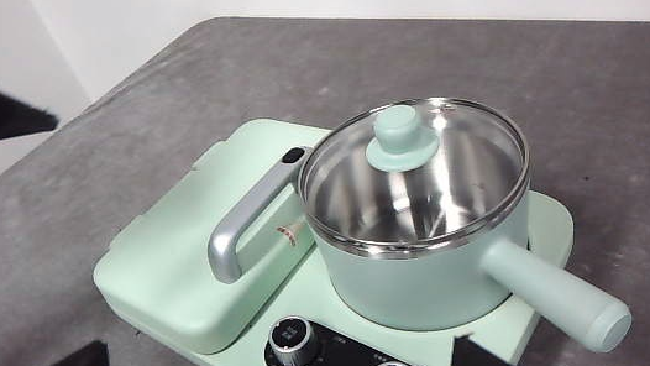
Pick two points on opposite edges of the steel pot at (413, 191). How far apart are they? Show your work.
True size ≈ 17.1 cm
Opposite edges: (415, 329), (440, 98)
Apparent size = √((440 − 415)² + (329 − 98)²) = 232 px
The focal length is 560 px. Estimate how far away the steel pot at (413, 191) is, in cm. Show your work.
Depth = focal length × true size ÷ apparent size = 560 × 17.1 ÷ 232 = 41.3 cm
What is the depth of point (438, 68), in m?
0.735
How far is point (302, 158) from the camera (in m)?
0.466
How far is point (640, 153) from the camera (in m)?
0.522
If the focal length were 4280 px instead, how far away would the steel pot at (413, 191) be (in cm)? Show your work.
Depth = focal length × true size ÷ apparent size = 4280 × 17.1 ÷ 232 = 315.5 cm
